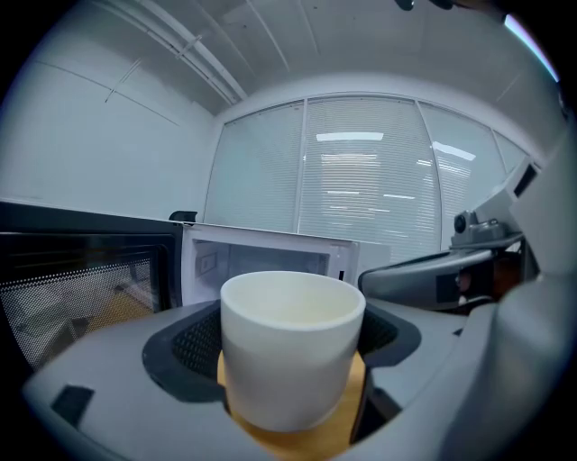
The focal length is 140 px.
What's the as-the-crow-flies distance from the surface at (241, 265) to the surface at (338, 129)? Report lengths in cm. Tell me briefly.
Answer: Looks like 130.9 cm.
am i right that the surface at (293, 205) is further from camera than the surface at (252, 290)
Answer: yes
what is distance of the surface at (241, 265) to the camera
Report lengths in cm. Answer in a sentence.
Answer: The surface at (241, 265) sits about 52.1 cm away.
Would you say the surface at (384, 245) sits under 10 cm away from the camera?
Answer: no
How far from the camera would you say the surface at (408, 221) is? Report lengths in cm. Answer in a sentence.
Answer: The surface at (408, 221) sits about 78.2 cm away.
